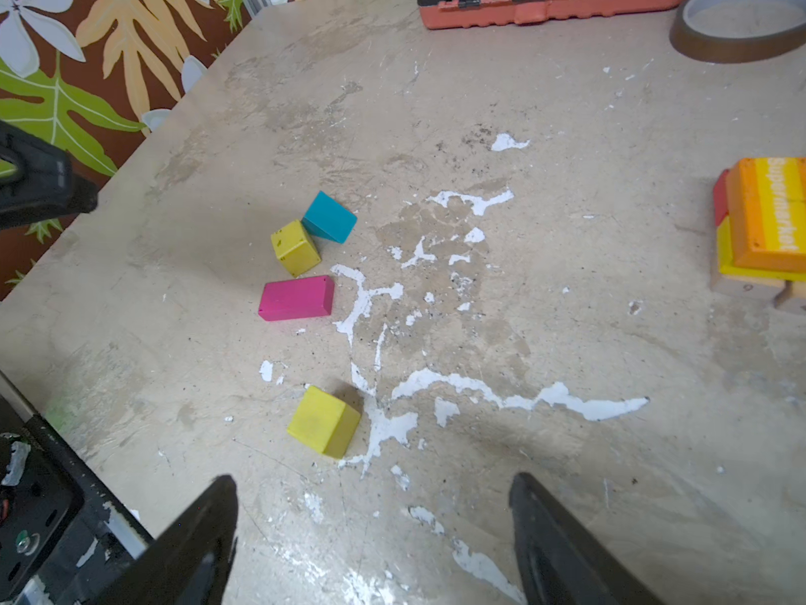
Identify which of the orange labelled block located at (773, 219) and the brown tape roll is closer to the gripper's fingertips.
[a] the orange labelled block [b] the brown tape roll
Answer: a
Gripper fingertips to the yellow cube located at (323, 425), straight line: more than 0.2 m?
[a] No [b] Yes
Answer: a
Is the pink block located at (296, 298) beyond a 0.25 m straight-line reach from the fingertips of the gripper?
[a] No [b] Yes
Answer: a
